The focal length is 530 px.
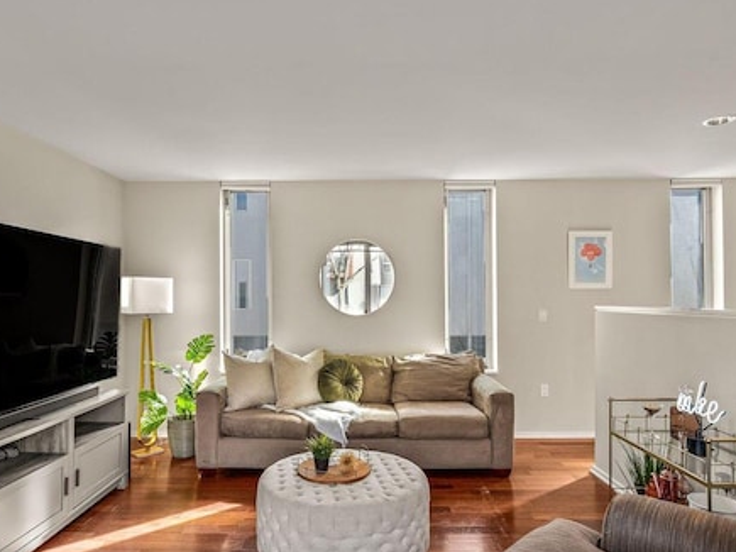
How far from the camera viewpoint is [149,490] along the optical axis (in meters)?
3.55

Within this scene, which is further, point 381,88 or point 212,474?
point 212,474

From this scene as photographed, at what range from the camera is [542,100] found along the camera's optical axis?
2.99 m

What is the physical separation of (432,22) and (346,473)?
84.2 inches

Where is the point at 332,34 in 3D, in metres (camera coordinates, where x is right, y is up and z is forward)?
(-0.15, 0.99, 2.21)

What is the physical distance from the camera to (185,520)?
3.07m

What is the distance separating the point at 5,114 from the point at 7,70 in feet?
2.30

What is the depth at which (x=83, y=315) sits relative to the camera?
3.41 meters

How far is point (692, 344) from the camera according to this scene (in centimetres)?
309

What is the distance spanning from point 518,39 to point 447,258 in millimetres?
2875

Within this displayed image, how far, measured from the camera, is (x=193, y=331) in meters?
4.88

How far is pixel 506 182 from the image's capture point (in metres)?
5.04

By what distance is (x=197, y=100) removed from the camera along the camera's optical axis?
2.92 m

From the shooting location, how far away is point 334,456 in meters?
3.02

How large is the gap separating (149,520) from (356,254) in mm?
2784

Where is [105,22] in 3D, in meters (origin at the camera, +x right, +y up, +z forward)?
(-1.03, 0.99, 2.09)

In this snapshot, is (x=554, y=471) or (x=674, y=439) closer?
(x=674, y=439)

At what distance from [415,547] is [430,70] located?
7.47ft

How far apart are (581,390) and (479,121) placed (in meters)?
2.92

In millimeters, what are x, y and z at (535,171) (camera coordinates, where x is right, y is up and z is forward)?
(1461, 905, 4699)

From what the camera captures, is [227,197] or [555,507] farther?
[227,197]

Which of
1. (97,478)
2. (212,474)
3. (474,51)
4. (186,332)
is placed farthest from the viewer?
(186,332)

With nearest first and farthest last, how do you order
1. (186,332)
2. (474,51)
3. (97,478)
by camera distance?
(474,51)
(97,478)
(186,332)
